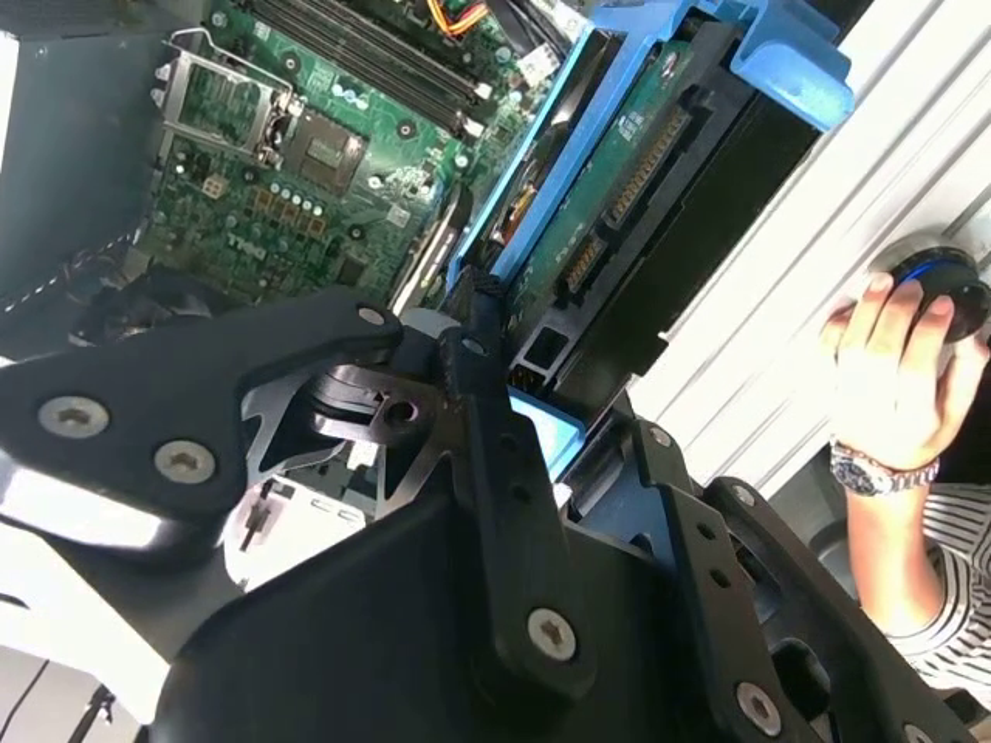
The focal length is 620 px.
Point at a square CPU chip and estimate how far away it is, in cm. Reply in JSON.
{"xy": [325, 154], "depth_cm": 37.9}
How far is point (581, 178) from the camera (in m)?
0.137
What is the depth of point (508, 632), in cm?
6.2
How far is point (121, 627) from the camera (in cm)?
6.0
